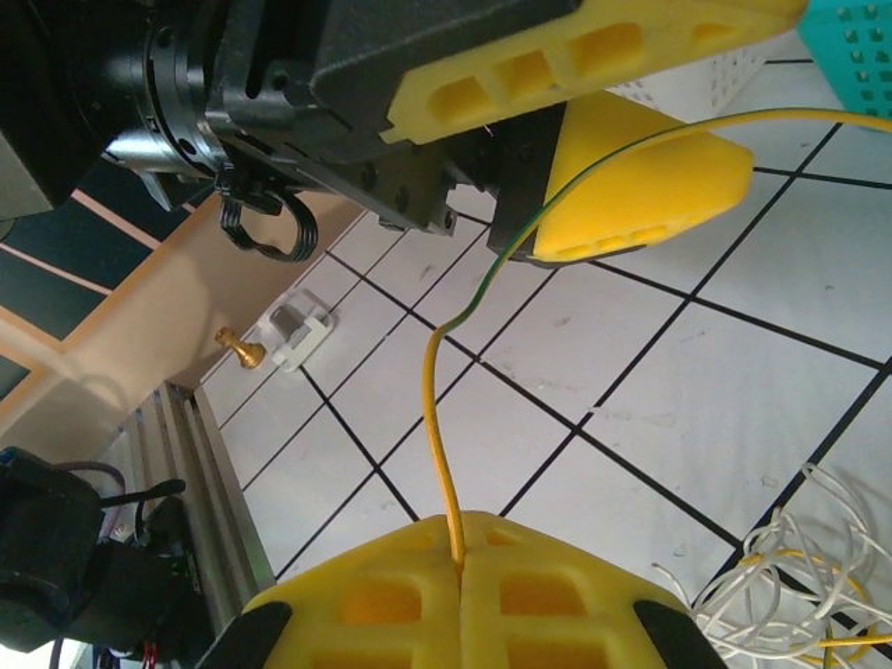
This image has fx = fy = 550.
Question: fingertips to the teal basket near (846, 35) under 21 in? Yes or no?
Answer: Yes.

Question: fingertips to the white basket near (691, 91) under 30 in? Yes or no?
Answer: Yes.

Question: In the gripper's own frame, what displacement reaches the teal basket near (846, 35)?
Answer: 7.4 in right, 3.4 in up and 9.0 in forward.

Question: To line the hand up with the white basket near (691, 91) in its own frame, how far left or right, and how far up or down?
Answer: 6.1 in right and 2.3 in up.

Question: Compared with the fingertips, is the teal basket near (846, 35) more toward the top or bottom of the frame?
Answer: Top.

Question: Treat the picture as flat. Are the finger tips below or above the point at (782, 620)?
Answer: Above.

